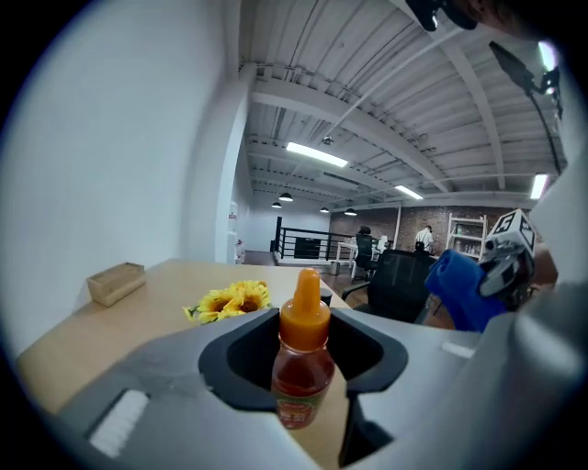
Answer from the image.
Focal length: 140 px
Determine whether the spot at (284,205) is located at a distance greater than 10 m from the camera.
No.
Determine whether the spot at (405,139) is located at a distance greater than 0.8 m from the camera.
Yes.
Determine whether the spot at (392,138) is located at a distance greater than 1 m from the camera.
Yes.
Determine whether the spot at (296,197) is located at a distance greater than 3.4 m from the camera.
Yes.
